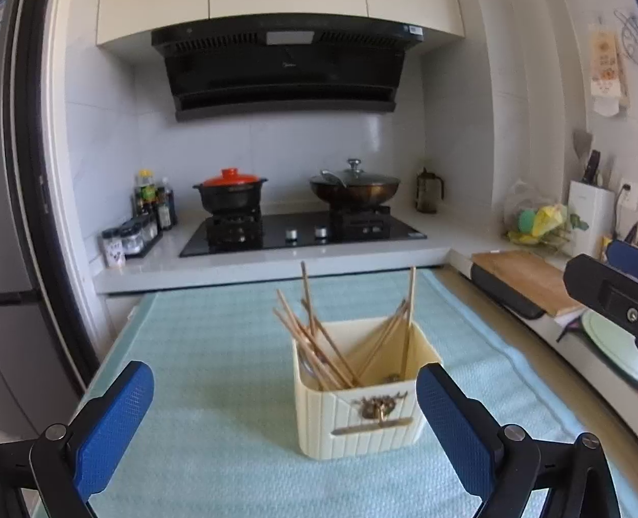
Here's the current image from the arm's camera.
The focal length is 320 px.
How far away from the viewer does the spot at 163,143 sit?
roughly 113.6 cm
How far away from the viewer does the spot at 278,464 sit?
roughly 32.2 cm
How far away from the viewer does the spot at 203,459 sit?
roughly 31.8 cm
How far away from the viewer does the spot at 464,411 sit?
roughly 7.8 cm
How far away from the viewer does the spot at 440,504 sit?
roughly 25.7 cm
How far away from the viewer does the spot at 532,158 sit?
roughly 89.7 cm
